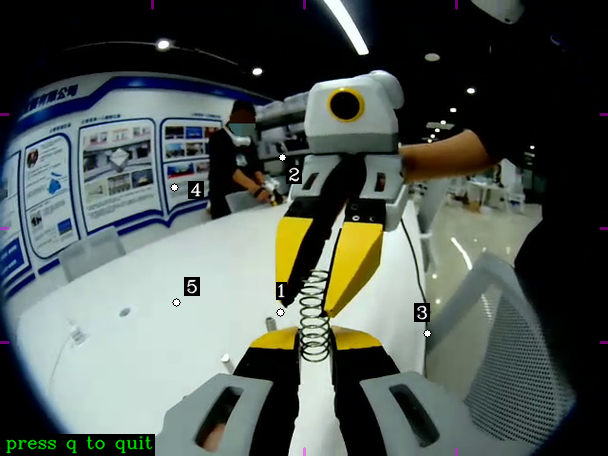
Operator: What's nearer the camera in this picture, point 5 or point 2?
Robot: point 5
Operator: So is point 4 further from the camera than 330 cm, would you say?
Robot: no
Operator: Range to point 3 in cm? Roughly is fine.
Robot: about 28 cm
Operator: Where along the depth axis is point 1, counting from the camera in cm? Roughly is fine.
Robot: about 37 cm
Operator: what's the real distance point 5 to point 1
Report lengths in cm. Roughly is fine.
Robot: about 26 cm
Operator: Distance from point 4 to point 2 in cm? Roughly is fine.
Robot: about 138 cm
